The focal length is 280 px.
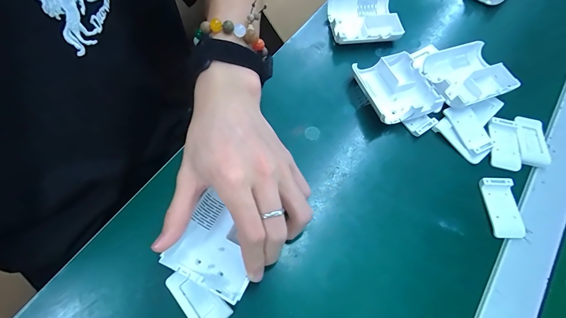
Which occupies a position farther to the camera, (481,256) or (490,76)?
(490,76)

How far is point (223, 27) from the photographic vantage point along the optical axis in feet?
0.794

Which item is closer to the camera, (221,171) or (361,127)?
(221,171)

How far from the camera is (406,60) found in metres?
0.321

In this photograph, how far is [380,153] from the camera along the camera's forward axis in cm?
29.0

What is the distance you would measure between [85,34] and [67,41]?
12 millimetres

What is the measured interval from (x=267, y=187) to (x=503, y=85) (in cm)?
30.1

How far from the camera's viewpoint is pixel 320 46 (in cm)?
34.4

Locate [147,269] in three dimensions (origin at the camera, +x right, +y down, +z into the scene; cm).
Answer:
(-11.8, 9.7, 24.9)

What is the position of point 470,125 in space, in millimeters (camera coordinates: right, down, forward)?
(197, -35, 298)

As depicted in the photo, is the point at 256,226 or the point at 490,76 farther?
the point at 490,76

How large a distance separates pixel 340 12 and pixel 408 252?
0.292 metres

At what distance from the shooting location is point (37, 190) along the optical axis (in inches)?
9.32

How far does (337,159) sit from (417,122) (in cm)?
10.3

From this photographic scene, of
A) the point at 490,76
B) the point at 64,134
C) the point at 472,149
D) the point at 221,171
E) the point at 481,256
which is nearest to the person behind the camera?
the point at 221,171

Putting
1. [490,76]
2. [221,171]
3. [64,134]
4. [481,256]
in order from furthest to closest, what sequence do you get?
[490,76] → [481,256] → [64,134] → [221,171]

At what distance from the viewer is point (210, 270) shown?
23.1 cm

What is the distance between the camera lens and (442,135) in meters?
0.299

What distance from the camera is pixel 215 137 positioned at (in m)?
0.203

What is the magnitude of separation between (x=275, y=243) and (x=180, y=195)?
0.083 meters

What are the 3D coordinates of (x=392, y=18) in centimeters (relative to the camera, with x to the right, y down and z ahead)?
(13.5, -17.3, 35.2)

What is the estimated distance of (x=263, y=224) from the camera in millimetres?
198

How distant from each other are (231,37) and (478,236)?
0.936 feet
